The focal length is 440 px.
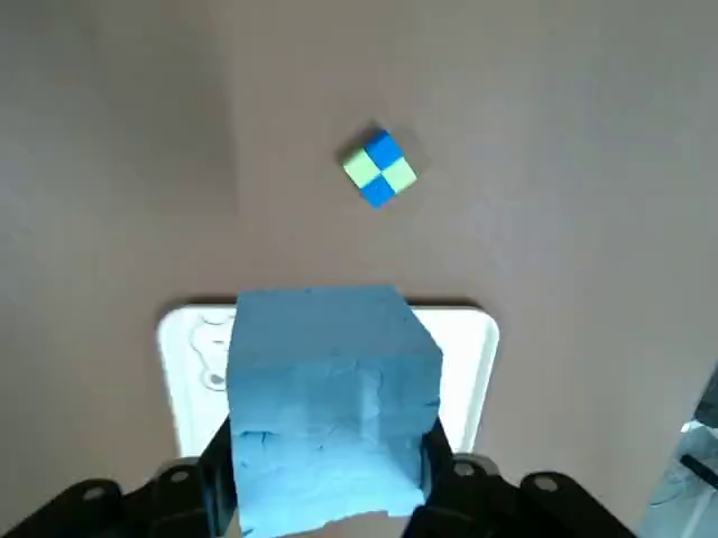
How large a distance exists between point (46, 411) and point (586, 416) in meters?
0.552

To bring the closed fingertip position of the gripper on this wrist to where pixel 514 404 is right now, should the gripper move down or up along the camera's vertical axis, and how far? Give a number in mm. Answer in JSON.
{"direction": "down", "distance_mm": 87}

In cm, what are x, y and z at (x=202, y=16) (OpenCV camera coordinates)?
(-10.4, -16.7, 28.2)

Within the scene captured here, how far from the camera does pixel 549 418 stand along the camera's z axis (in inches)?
18.65

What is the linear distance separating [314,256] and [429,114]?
0.143 m

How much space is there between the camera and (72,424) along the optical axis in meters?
0.417

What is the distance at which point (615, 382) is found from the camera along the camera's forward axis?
459 millimetres

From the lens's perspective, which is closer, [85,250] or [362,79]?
[362,79]

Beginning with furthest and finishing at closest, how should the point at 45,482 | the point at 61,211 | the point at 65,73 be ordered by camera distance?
the point at 45,482 > the point at 61,211 > the point at 65,73

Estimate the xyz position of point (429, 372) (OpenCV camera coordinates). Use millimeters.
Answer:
(19, 28, 121)

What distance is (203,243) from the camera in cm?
35.0

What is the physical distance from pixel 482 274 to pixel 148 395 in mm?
332

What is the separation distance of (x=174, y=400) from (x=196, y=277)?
13.2 cm

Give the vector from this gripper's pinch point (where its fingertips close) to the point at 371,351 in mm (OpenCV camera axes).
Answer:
(12, -32, -35)

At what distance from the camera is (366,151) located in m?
0.325

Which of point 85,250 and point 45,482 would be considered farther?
point 45,482

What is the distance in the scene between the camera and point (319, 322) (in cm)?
13.6

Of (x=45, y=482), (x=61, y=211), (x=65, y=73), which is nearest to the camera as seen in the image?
(x=65, y=73)

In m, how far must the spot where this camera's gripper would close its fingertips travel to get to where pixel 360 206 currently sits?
0.221

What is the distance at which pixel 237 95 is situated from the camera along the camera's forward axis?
1.000 ft

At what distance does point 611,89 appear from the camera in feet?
1.072

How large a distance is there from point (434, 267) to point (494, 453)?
254 millimetres

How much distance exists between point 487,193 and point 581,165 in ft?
0.260

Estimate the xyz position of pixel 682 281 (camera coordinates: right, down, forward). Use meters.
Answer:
(0.307, 0.010, 0.411)

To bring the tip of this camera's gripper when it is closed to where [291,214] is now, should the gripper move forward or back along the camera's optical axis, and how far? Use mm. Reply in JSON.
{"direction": "forward", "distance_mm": 191}

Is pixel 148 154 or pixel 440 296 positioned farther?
pixel 440 296

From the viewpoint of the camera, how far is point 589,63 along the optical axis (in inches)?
12.49
